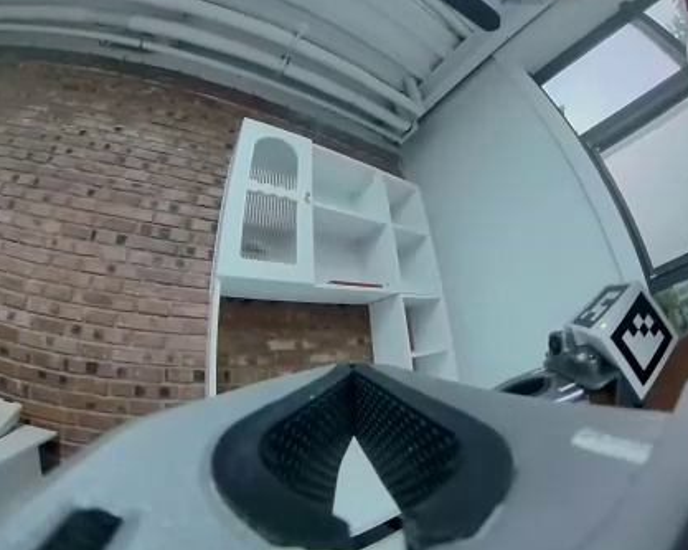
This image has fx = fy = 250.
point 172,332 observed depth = 80.7 cm
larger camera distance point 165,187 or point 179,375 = point 165,187
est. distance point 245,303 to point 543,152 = 170.5 cm
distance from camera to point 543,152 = 105.0 cm
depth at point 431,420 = 6.9 cm
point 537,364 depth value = 104.3 cm
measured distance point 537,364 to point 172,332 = 162.2 cm
